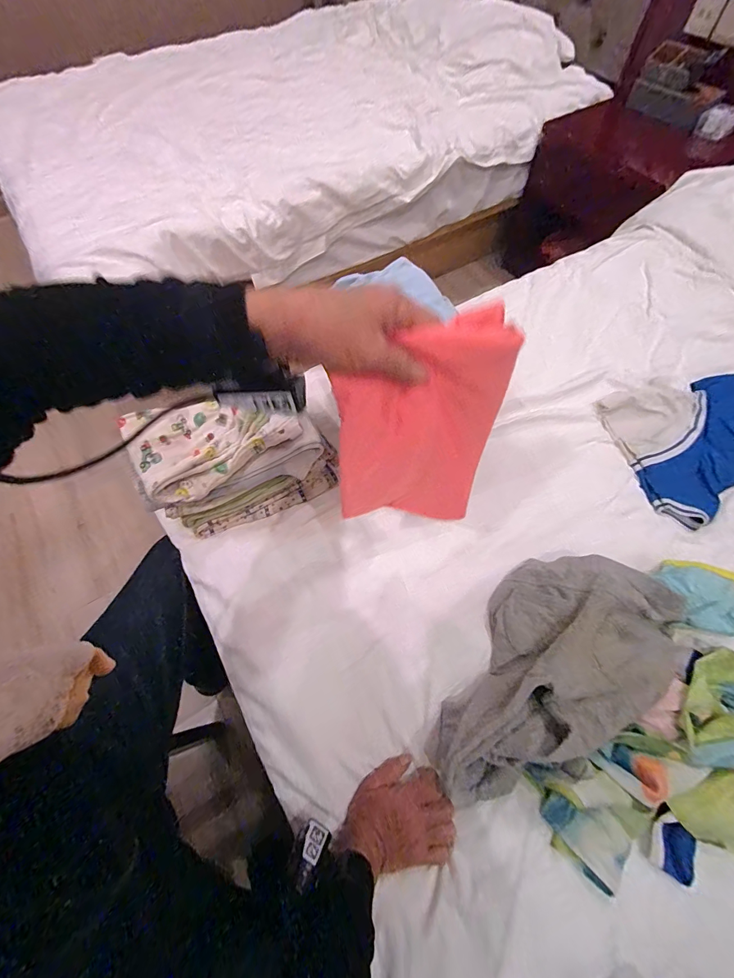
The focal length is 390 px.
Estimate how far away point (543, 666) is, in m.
0.464
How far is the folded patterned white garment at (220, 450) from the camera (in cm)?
58.5
